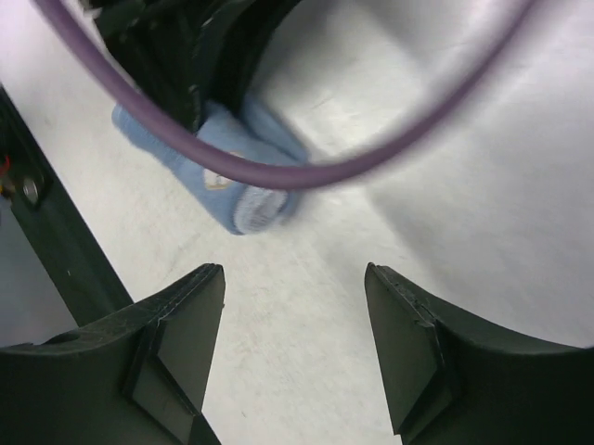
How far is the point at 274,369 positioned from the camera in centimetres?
29.2

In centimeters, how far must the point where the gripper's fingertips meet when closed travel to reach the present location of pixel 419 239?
9.5

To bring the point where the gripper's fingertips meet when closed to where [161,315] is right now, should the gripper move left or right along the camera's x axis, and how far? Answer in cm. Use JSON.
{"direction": "left", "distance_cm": 3.0}

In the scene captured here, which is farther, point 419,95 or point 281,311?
point 281,311

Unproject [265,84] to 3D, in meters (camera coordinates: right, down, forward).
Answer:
(-0.019, -0.089, 0.238)

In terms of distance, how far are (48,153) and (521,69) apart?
446 millimetres

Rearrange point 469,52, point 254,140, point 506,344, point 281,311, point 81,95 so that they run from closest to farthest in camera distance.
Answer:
1. point 506,344
2. point 469,52
3. point 254,140
4. point 281,311
5. point 81,95

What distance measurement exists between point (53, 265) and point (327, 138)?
1.360ft

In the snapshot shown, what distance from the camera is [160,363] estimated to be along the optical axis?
0.08m

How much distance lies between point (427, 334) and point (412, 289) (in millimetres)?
28

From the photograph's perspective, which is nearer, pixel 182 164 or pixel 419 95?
pixel 419 95

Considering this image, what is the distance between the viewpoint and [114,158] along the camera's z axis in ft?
1.12

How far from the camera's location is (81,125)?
359 mm

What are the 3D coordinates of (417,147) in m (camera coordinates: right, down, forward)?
(0.066, -0.040, 0.197)

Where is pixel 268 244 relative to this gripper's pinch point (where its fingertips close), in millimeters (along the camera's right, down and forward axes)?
(-16, -2, 117)

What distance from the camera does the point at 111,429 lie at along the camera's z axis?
6.6cm

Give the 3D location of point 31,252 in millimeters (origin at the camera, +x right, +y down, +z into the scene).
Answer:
(-354, 42, 484)

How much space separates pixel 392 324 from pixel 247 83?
0.573 ft

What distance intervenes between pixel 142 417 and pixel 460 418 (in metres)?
0.06

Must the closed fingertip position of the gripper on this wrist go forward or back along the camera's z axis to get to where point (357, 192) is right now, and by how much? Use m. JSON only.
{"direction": "forward", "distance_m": 0.072}

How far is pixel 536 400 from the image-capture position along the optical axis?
0.163 ft

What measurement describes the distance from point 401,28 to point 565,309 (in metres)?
0.16

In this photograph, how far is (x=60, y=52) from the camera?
349mm

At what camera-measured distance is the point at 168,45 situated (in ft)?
0.61

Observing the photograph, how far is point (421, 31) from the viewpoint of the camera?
0.18 meters

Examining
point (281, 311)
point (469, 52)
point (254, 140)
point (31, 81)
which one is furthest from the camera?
point (31, 81)

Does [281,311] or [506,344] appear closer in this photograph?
[506,344]
